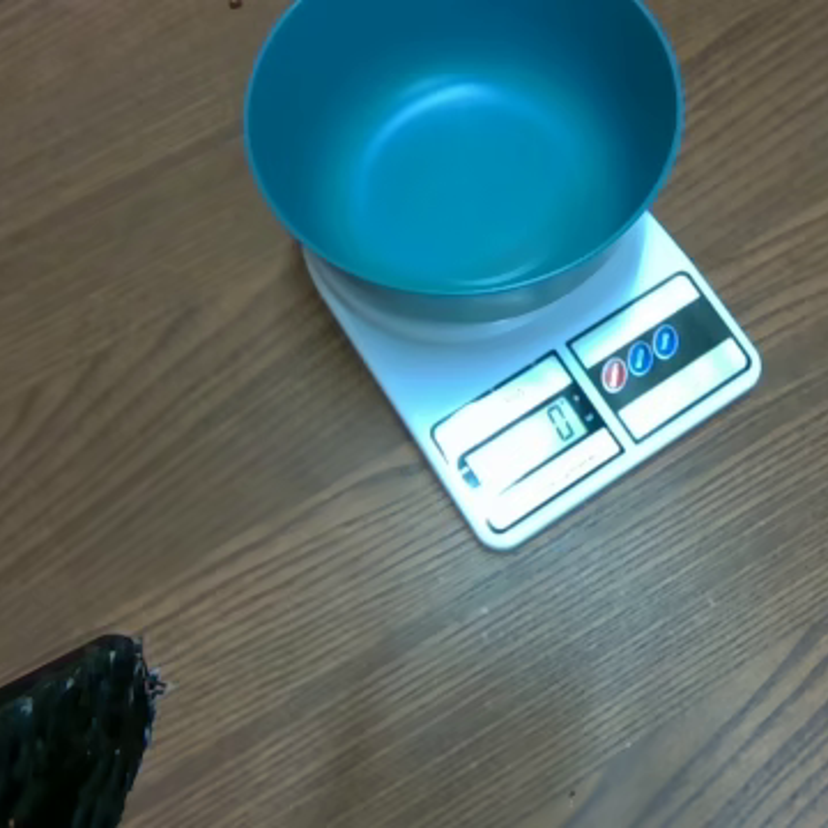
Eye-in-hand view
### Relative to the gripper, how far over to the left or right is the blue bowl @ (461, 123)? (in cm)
From here, 2.4 centimeters to the left.

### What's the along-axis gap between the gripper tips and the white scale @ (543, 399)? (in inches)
9.0 inches forward.

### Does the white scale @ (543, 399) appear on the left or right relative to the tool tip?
That's right.

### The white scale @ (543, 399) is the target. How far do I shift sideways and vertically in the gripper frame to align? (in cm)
Go 1.4 centimeters to the right and 6.7 centimeters down.

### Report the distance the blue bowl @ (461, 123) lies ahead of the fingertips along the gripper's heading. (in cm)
Around 30.3 centimeters forward.

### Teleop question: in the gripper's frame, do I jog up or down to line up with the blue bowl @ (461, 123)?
In the gripper frame, the vertical direction toward the blue bowl @ (461, 123) is up.

